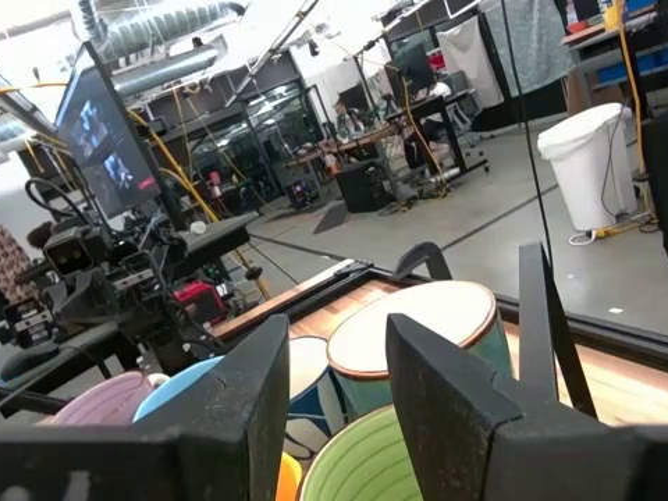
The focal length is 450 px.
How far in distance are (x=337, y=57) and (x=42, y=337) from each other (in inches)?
220.16

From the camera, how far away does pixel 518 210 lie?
351.8 cm

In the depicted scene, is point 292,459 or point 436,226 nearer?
point 292,459

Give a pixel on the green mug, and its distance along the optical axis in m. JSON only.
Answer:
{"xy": [373, 446], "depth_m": 0.208}

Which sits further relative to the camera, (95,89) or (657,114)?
(657,114)

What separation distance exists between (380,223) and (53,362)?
12.743 feet

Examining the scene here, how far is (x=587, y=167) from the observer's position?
252.4cm

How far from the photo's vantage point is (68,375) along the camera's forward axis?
3.068ft

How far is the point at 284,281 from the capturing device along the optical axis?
150.28 inches

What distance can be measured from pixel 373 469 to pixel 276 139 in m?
5.743

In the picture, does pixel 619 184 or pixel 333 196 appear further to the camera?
pixel 333 196

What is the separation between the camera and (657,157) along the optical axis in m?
2.112

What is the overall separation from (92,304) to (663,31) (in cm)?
298.6

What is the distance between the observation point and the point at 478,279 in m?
2.721

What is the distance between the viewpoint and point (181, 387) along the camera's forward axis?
1.179ft

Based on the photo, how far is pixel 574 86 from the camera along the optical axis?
13.146 feet

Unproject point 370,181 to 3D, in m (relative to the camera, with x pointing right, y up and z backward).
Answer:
(0.396, 0.765, -5.052)

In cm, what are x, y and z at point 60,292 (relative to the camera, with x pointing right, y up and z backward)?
(-32.7, -5.1, -51.0)
